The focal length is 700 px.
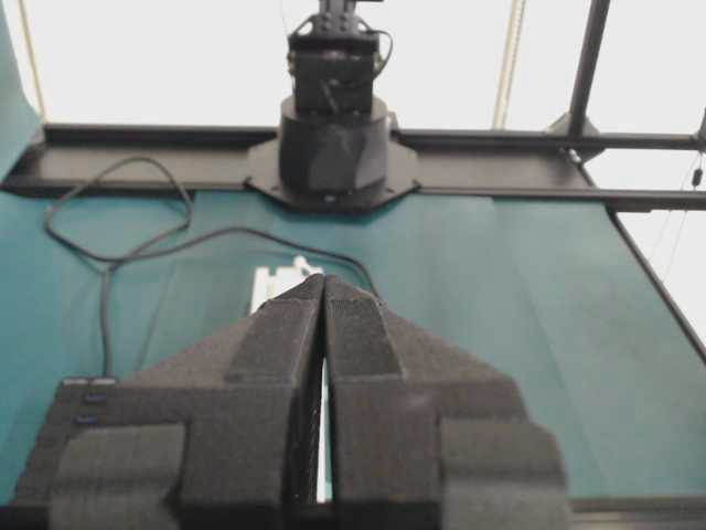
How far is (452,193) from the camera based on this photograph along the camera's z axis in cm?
77.4

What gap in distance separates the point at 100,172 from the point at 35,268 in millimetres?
194

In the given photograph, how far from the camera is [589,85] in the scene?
0.900m

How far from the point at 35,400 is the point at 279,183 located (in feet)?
1.176

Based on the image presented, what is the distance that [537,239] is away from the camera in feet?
2.293

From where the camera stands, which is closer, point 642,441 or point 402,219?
point 642,441

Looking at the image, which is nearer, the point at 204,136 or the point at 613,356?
the point at 613,356

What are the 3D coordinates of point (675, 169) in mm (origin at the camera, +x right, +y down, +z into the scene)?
(448, -122, 932)

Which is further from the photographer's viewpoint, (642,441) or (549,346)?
(549,346)

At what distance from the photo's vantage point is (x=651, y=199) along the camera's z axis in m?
0.777

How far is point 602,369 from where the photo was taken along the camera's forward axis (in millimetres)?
539

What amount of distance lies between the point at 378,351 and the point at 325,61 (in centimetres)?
61.7

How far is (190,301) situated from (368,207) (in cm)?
22.4

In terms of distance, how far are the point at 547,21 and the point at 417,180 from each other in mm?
372

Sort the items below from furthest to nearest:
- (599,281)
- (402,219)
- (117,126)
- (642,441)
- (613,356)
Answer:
1. (117,126)
2. (402,219)
3. (599,281)
4. (613,356)
5. (642,441)

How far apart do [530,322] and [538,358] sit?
0.145ft

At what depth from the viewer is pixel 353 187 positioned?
0.747m

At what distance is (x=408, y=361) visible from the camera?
9.3 cm

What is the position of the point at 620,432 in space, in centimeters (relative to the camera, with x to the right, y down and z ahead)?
(19.4, 11.8, 48.4)

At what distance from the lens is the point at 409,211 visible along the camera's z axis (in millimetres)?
738

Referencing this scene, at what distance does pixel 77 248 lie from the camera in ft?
2.158

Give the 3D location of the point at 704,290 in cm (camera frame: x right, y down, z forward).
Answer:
(35.3, 2.9, 67.7)

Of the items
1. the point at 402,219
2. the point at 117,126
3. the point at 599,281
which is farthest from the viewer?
the point at 117,126
